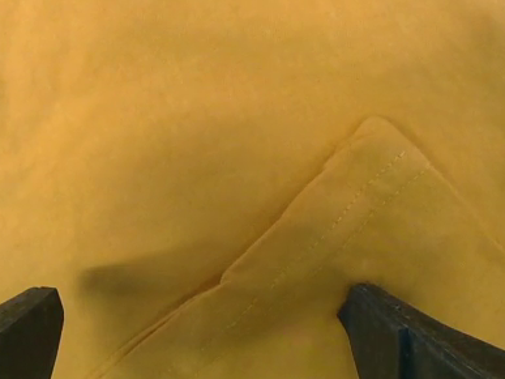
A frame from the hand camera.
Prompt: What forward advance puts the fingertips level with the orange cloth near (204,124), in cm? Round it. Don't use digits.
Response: Four centimetres.

